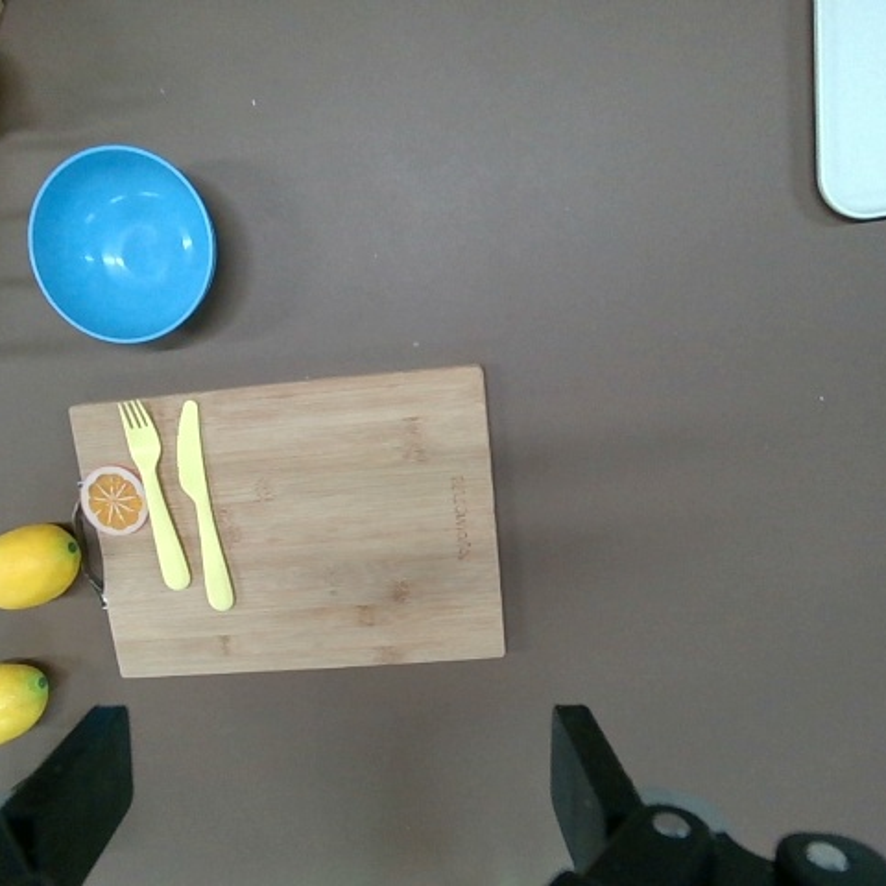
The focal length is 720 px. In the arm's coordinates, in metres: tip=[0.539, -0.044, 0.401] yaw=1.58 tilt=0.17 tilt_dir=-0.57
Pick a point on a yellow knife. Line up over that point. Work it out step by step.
Yellow knife: at (191, 462)
Going straight down, the gripper lands at: (422, 413)
Offset right in the picture: about -0.185 m
Offset up in the picture: about -0.038 m
Picture right, in the arm's axes = (cos(yaw), sin(yaw)) = (cos(1.58), sin(1.58)) = (-0.009, 1.000)
Picture up, in the arm's axes = (-sin(yaw), cos(yaw)) = (-1.000, -0.009)
Move = offset right * picture right + offset up * picture up = -0.185 * (-0.009, 1.000) + (-0.038) * (-1.000, -0.009) = (0.040, -0.185) m
Target = tip + move = (0.539, -0.044) + (0.040, -0.185) = (0.579, -0.229) m
Distance to move = sqrt(0.040^2 + (-0.185)^2) = 0.189 m
Lined up before the move (within 0.02 m)? 0.189 >= 0.02, so no
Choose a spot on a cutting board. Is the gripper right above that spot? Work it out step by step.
Cutting board: at (351, 484)
Going straight down, the gripper lands at: (422, 413)
Offset right in the picture: about -0.057 m
Offset up in the picture: about -0.056 m
Picture right, in the arm's axes = (cos(yaw), sin(yaw)) = (cos(1.58), sin(1.58)) = (-0.009, 1.000)
Picture up, in the arm's axes = (-sin(yaw), cos(yaw)) = (-1.000, -0.009)
Move = offset right * picture right + offset up * picture up = -0.057 * (-0.009, 1.000) + (-0.056) * (-1.000, -0.009) = (0.057, -0.056) m
Target = tip + move = (0.539, -0.044) + (0.057, -0.056) = (0.596, -0.100) m
Distance to move = sqrt(0.057^2 + (-0.056)^2) = 0.080 m
Lined up (within 0.02 m)? 0.080 >= 0.02, so no
